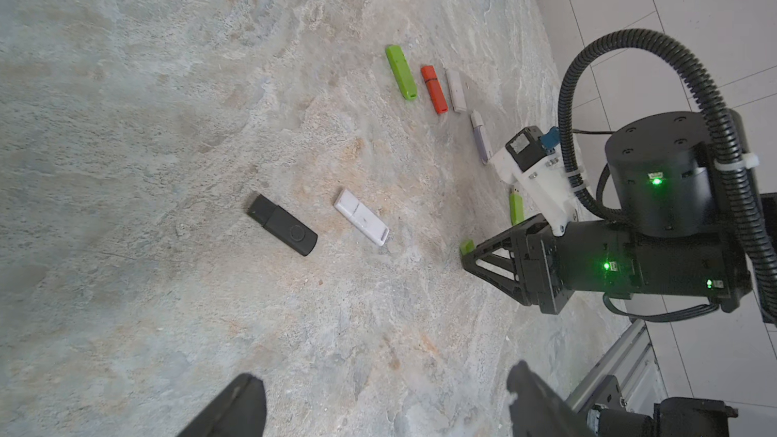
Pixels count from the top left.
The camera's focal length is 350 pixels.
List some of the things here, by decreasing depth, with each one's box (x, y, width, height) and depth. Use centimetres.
white usb stick: [470, 111, 24, 54], 43.6 cm
white usb stick: [446, 69, 21, 44], 42.6 cm
red usb stick: [421, 66, 27, 49], 39.8 cm
green usb stick: [386, 45, 32, 55], 36.7 cm
white usb stick: [335, 189, 54, 57], 29.0 cm
black usb stick: [248, 195, 70, 61], 24.2 cm

